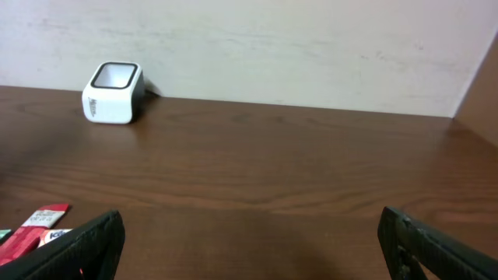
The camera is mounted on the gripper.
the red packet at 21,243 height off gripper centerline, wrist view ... down: 125 mm
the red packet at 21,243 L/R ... left
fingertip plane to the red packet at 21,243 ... 108 mm
